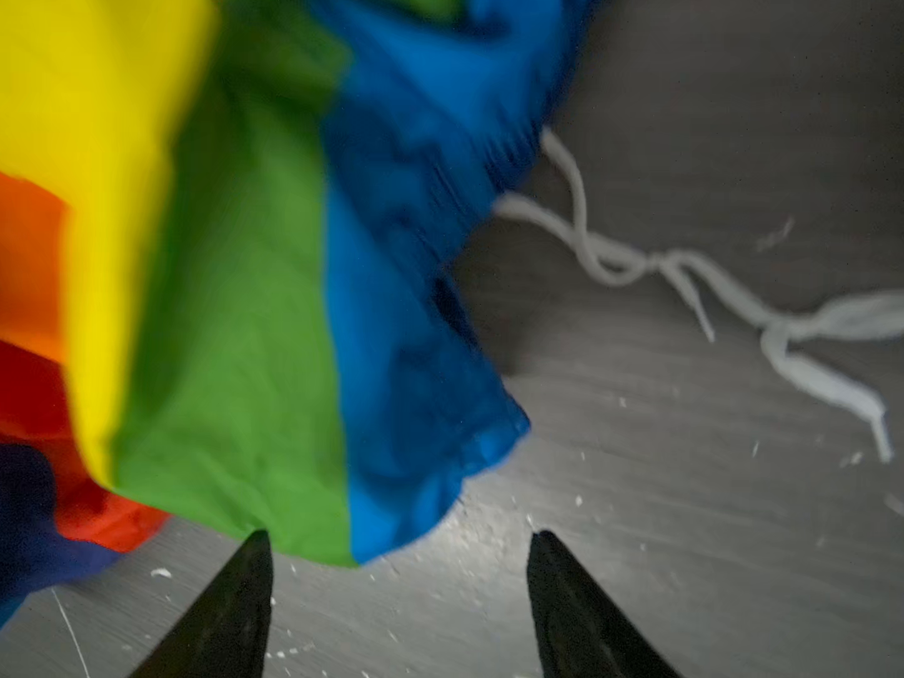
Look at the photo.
(1) sideways + vertical offset from gripper axis to the white drawstring at (740, 303)
Report lengths in inches.
Solution: 4.5 right, then 1.0 up
(2) The white drawstring at (740, 303) — depth? Report lengths in inches.
Solution: 5.6
